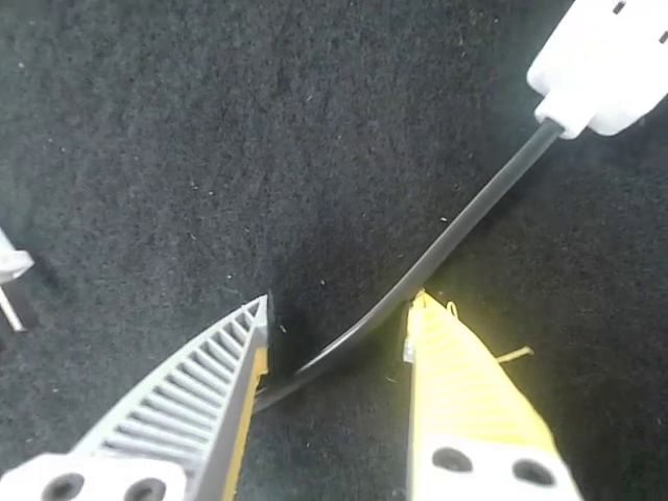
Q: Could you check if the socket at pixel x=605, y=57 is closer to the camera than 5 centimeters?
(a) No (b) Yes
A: (a)
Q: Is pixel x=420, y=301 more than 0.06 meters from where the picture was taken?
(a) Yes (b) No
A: (a)
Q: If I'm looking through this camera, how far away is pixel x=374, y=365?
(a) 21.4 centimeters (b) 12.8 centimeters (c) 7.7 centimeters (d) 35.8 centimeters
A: (b)
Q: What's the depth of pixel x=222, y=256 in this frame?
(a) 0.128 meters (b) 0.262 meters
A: (a)
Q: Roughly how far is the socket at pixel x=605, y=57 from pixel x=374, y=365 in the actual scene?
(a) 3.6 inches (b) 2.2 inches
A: (a)
